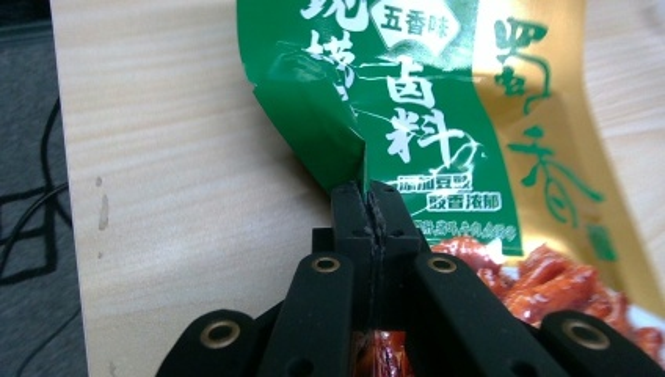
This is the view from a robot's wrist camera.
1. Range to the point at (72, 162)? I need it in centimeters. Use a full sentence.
The camera sees the point at (72, 162) at a depth of 12.9 cm.
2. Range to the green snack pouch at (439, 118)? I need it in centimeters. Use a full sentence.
The camera sees the green snack pouch at (439, 118) at a depth of 13.4 cm.
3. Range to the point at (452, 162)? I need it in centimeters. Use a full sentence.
The camera sees the point at (452, 162) at a depth of 12.7 cm.
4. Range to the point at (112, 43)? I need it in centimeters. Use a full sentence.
The camera sees the point at (112, 43) at a depth of 15.4 cm.
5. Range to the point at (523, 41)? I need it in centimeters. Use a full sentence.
The camera sees the point at (523, 41) at a depth of 15.3 cm.
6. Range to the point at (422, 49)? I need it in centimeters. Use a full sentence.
The camera sees the point at (422, 49) at a depth of 14.1 cm.
